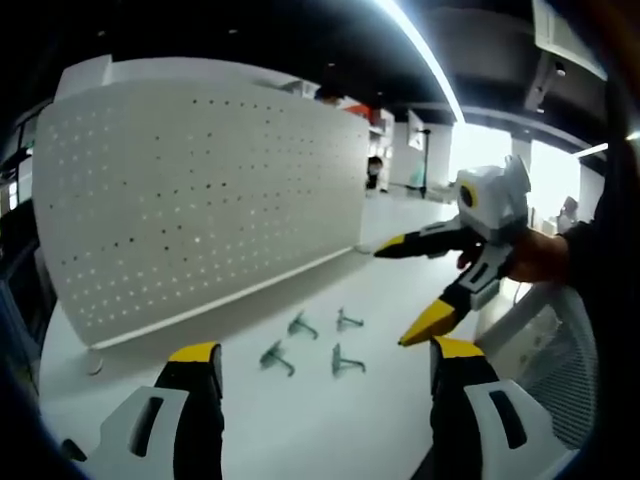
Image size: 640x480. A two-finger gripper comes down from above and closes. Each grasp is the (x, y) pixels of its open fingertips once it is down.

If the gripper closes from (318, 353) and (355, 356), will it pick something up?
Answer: Yes

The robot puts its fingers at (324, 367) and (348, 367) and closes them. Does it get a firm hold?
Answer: No

